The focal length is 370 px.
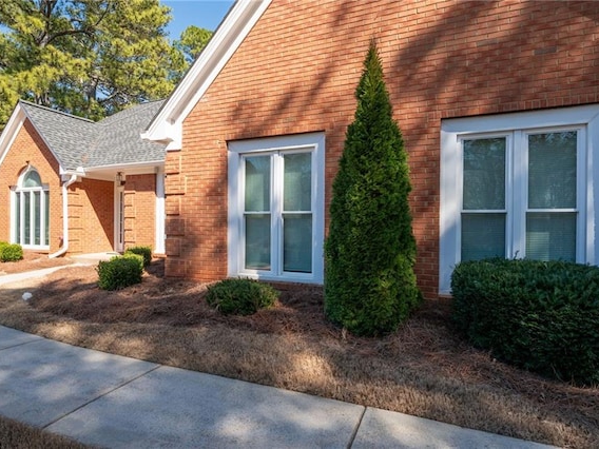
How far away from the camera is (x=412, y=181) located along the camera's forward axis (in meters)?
5.66

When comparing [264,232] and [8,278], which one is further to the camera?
[8,278]

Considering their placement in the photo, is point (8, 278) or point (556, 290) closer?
point (556, 290)

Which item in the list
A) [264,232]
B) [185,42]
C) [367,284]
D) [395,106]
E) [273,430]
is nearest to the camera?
[273,430]

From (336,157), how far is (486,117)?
2184 millimetres

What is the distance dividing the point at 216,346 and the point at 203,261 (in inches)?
119

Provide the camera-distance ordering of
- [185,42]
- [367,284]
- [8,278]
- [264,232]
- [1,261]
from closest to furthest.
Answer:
1. [367,284]
2. [264,232]
3. [8,278]
4. [1,261]
5. [185,42]

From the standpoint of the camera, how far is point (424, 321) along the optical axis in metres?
5.00

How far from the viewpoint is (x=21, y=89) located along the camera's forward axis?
66.6ft

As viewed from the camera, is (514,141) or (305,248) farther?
(305,248)

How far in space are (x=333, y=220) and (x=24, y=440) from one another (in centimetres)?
367

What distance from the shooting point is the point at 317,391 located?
344cm

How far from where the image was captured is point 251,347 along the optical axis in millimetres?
4313

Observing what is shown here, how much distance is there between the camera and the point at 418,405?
3.16 meters

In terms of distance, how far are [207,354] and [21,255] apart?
1166cm

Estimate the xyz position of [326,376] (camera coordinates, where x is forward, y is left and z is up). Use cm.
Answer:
(365, -26, -148)

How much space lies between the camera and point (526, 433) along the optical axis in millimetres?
2809

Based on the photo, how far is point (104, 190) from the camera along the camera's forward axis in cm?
1389

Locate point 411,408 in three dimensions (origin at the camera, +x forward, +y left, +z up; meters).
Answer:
(3.14, -0.93, -1.52)

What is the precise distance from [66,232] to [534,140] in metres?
13.5

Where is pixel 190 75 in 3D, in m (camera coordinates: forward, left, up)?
(7.03, 2.07, 2.83)

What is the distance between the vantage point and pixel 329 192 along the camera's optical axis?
243 inches

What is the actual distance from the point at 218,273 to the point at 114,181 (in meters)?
9.39
